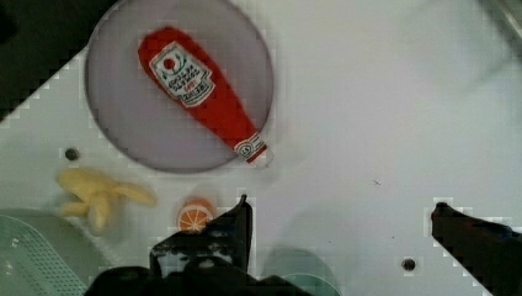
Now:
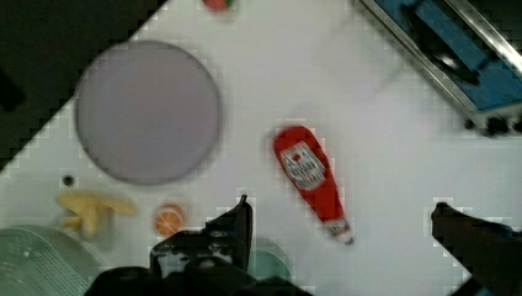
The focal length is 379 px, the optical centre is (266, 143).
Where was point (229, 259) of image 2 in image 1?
on the gripper
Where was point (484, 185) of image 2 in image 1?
hidden
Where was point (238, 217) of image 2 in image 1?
on the gripper
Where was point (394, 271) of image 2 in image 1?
out of view
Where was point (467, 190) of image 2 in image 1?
hidden
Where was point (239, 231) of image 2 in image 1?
on the gripper
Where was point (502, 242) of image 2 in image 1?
on the gripper
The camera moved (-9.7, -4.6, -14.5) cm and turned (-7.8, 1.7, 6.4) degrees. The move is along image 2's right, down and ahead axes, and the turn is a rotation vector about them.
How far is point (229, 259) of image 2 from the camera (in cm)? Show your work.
In image 1: it moves with the camera, so can't triangulate
Estimated depth: about 11.0 cm
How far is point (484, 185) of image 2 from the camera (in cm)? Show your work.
In image 1: hidden, so can't triangulate
Estimated depth: about 65.2 cm
